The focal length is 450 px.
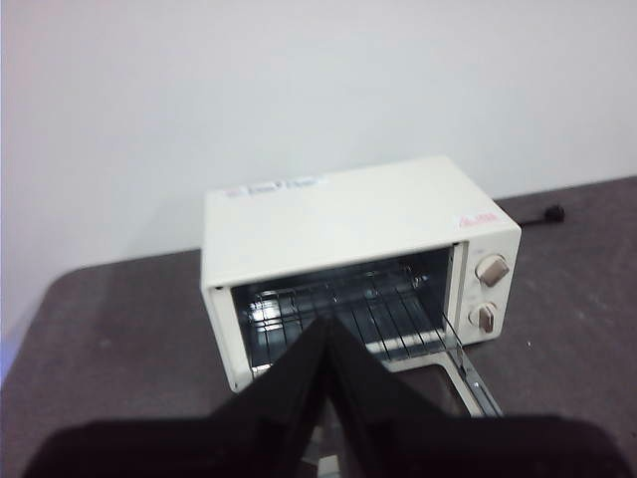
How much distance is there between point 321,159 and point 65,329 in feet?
1.677

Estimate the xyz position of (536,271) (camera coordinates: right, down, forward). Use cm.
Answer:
(35.0, 5.2, 75.6)

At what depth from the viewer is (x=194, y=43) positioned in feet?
2.244

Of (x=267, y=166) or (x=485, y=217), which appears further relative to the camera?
(x=267, y=166)

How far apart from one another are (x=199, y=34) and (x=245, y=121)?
0.486 feet

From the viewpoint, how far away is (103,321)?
0.732m

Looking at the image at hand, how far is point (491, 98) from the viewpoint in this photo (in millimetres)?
825

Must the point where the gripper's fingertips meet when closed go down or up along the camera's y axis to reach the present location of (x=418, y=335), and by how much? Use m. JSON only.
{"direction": "down", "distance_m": 0.096}

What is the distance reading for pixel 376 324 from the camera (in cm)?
63.9

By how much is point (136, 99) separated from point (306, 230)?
0.391 m

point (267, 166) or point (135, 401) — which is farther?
point (267, 166)

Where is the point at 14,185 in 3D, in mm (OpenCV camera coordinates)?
(-517, -90, 752)

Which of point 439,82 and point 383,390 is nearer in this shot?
point 383,390

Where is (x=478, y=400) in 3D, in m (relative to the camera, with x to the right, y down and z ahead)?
(0.178, 0.189, 0.532)

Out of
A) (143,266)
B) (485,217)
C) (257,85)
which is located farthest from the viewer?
(143,266)

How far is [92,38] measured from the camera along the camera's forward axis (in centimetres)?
65.5

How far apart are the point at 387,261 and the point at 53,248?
60.6cm

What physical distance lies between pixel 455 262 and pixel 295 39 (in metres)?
0.434

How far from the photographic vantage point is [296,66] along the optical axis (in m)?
0.730

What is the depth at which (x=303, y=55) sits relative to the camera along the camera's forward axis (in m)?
0.723

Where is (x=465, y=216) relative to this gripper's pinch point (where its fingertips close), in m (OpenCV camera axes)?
(0.161, -0.057, 0.407)

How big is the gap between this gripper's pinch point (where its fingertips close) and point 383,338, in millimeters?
510

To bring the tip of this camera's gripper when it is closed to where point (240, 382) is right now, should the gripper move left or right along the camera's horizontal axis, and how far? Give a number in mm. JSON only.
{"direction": "left", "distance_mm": 107}

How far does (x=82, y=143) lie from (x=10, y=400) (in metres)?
0.395

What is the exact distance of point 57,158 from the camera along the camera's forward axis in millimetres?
742

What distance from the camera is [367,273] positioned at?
2.361 ft

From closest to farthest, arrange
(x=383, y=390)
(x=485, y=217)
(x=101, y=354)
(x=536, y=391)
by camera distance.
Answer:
(x=383, y=390), (x=485, y=217), (x=536, y=391), (x=101, y=354)
